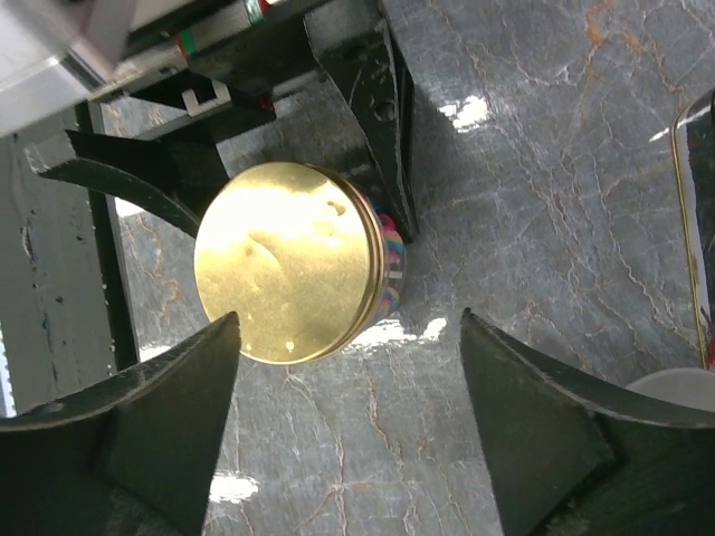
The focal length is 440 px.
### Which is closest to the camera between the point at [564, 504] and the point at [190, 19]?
point at [564, 504]

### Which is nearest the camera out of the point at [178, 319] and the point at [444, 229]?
point at [444, 229]

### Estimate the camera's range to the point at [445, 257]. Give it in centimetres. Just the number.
22.3

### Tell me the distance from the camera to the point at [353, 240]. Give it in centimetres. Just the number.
16.2

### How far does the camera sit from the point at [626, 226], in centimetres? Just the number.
19.4

